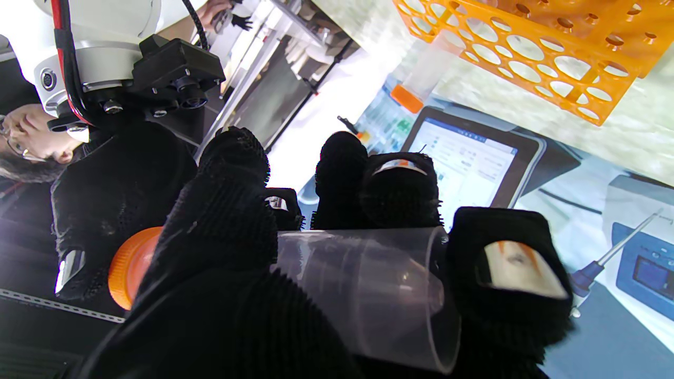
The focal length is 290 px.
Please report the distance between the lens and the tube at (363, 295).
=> About 8cm.
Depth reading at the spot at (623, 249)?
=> 47cm from the camera.
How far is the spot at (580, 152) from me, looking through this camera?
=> Depth: 58cm.
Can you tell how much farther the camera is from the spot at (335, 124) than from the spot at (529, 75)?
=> The spot at (335, 124) is farther by 94cm.
